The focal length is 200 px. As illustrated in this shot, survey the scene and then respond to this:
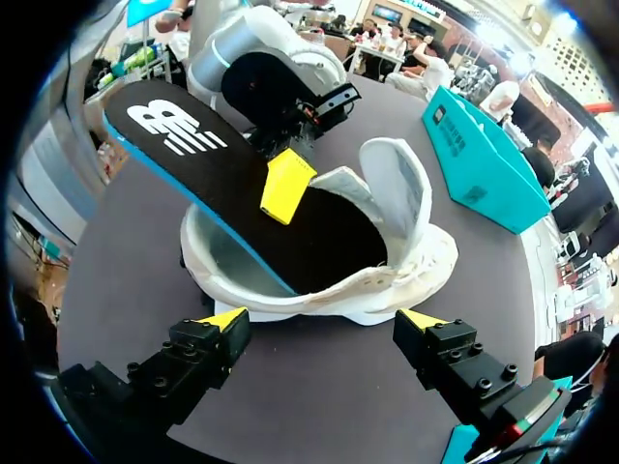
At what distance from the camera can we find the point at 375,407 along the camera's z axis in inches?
6.35

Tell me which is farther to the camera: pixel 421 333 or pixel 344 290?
pixel 344 290

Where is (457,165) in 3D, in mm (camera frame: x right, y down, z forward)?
(271, -145, 328)

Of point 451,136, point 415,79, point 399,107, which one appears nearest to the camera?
point 451,136

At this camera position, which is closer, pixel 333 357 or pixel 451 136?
pixel 333 357

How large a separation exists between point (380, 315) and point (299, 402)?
126 mm

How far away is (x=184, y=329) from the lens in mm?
65

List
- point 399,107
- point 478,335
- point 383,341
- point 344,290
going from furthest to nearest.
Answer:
point 399,107 > point 478,335 > point 383,341 > point 344,290

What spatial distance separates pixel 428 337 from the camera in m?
0.071

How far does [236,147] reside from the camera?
10.3 cm

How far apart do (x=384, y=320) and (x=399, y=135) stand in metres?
0.401

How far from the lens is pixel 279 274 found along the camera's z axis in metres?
0.107

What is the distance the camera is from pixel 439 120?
0.405m

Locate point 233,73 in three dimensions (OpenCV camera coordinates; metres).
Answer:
(-0.075, -0.136, 0.115)

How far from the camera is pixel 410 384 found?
17.9cm

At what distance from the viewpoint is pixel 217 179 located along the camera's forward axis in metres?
0.087

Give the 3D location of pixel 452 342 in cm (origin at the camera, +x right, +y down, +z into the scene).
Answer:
(5.2, 4.2, 6.2)

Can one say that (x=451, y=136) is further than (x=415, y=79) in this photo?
No

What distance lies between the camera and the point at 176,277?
0.182m

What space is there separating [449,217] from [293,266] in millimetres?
319

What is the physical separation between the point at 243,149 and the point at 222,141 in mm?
14

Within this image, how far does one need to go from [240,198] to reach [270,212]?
0.019 m

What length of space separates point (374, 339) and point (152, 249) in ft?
0.939
